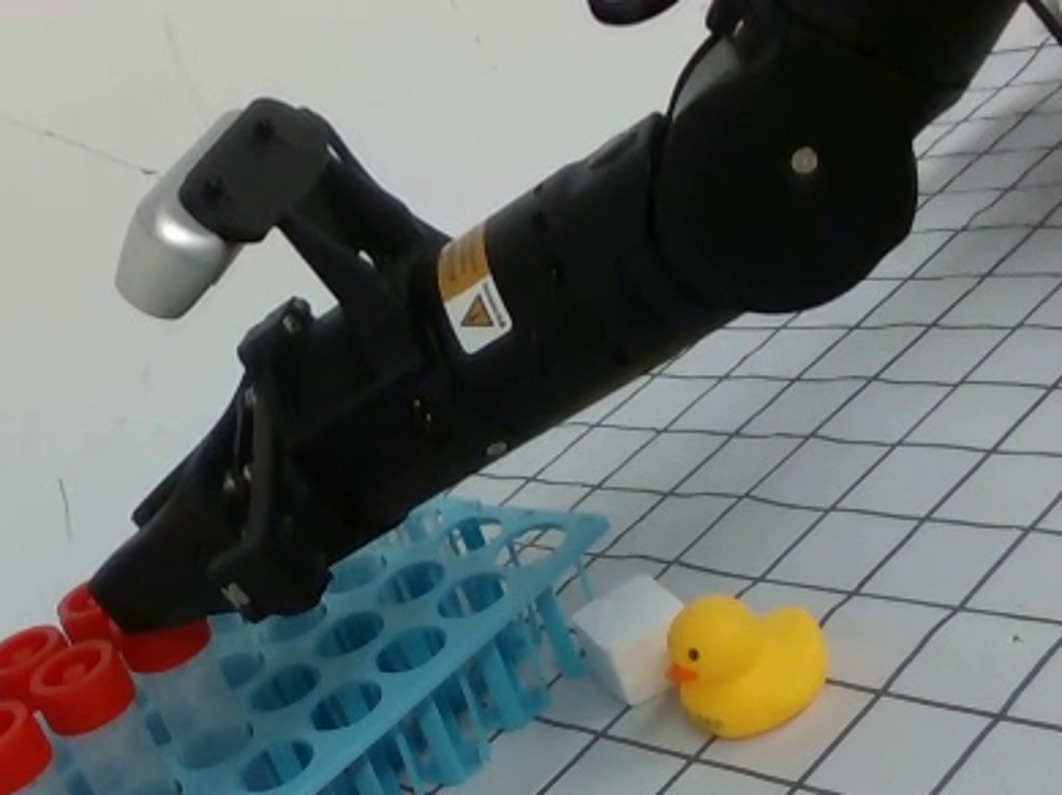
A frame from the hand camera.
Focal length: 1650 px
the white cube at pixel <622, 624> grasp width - 3.4cm
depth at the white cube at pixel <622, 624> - 55.9cm
